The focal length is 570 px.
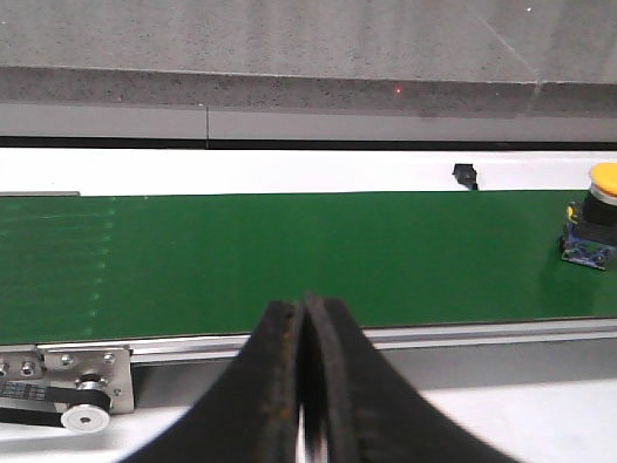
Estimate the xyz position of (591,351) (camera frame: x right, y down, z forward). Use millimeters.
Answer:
(227, 96, 474)

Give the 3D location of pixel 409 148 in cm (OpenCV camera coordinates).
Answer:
(12.3, -10.1, 69.6)

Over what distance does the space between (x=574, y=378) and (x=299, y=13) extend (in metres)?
0.55

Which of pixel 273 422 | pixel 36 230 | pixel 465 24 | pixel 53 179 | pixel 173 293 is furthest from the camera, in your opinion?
pixel 465 24

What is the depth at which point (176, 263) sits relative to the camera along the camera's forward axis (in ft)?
1.35

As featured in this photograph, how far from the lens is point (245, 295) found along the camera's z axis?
1.288 ft

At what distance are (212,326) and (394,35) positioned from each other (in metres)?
0.50

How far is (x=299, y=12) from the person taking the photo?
0.76 meters

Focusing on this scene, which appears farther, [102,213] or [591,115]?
[591,115]

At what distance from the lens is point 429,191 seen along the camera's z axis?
19.88 inches

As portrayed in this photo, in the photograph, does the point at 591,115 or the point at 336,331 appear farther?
the point at 591,115

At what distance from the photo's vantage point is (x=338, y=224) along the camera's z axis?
18.13 inches

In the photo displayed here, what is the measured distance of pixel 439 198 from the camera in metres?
0.50

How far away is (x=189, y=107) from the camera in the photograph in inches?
24.40

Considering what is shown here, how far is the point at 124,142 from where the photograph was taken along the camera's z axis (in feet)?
2.11

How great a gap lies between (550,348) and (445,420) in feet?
1.45

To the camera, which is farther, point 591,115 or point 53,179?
point 591,115

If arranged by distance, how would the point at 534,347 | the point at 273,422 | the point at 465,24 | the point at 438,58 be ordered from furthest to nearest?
the point at 465,24, the point at 438,58, the point at 534,347, the point at 273,422

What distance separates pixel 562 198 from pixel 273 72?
1.021ft

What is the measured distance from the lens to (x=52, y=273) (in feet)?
1.29

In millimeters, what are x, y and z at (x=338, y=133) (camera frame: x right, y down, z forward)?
(35, -116, 670)

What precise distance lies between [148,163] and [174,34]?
6.30 inches

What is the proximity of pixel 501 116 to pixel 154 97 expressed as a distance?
397 mm
